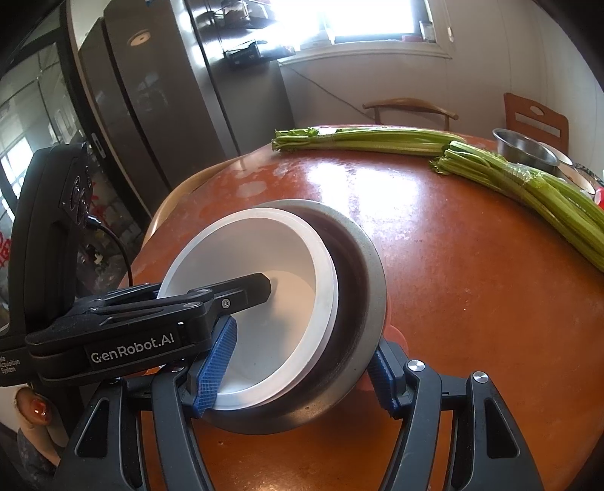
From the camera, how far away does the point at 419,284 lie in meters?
0.198

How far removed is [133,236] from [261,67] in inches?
56.98

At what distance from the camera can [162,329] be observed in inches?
2.77

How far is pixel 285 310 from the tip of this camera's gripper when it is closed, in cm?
1.1

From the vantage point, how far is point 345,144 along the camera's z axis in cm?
42.2

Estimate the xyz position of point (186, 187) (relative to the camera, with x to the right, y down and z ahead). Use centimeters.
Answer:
(-32.3, -20.3, 59.6)

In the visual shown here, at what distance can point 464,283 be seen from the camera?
0.184 meters

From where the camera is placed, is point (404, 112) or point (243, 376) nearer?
point (243, 376)

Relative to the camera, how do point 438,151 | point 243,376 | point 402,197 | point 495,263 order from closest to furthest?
point 243,376 → point 495,263 → point 402,197 → point 438,151

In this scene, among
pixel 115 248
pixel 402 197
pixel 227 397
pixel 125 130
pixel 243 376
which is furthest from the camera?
pixel 115 248

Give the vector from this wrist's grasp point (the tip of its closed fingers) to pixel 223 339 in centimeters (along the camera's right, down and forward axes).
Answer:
(-3.4, 0.0, -3.3)

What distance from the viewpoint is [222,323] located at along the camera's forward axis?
104mm

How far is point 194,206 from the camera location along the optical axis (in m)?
0.409

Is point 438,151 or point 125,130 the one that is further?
point 125,130

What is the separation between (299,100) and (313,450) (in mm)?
1412

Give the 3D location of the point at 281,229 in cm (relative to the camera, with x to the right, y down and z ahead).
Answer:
(-0.9, -1.5, 12.4)

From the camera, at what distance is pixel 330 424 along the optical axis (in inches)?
5.35

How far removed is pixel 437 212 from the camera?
10.16 inches

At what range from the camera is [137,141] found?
87.1 cm

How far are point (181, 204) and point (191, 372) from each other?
0.447m

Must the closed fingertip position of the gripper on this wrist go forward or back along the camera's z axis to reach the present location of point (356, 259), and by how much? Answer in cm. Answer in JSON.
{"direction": "back", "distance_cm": 1.9}

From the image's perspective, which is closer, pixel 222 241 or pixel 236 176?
pixel 222 241

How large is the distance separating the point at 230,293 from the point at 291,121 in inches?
51.93

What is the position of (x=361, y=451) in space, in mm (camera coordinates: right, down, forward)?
(44, 134, 116)

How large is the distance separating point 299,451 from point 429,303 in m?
0.163

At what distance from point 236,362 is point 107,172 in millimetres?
1727

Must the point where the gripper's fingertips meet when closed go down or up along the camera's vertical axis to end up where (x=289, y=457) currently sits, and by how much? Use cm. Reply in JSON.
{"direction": "down", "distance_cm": 10.7}
